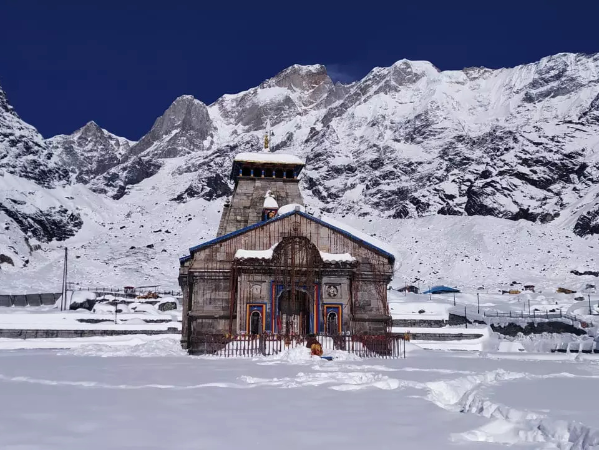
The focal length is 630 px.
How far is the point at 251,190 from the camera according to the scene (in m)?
39.4

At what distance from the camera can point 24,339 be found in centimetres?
3522

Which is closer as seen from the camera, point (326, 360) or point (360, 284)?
point (326, 360)

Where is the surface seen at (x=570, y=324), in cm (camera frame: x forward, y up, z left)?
(4984, -781, -2139)

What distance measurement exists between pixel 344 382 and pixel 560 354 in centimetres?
2122

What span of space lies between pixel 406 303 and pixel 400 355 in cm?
2359

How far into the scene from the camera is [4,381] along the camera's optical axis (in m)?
13.9

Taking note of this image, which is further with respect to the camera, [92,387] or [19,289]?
[19,289]

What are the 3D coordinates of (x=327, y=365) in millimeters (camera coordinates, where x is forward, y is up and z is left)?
(19019, -4227, -856)

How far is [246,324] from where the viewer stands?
96.8ft

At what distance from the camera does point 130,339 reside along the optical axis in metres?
36.2

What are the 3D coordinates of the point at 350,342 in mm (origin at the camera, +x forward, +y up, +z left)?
(25555, -4743, -2060)

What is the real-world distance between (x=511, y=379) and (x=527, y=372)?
3.26 metres

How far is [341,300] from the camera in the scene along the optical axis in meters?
30.3

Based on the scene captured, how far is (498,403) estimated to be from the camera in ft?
35.7

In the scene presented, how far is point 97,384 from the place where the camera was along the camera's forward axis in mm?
13116

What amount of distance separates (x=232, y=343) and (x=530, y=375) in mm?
12061

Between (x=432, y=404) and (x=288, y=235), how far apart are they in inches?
802

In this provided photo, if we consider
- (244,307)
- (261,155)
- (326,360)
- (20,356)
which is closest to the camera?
(326,360)

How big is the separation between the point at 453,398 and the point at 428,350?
20.8 metres

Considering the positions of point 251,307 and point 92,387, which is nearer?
point 92,387

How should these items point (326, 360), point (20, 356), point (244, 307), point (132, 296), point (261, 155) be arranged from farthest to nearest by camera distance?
point (132, 296)
point (261, 155)
point (244, 307)
point (20, 356)
point (326, 360)

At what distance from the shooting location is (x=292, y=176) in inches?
1577
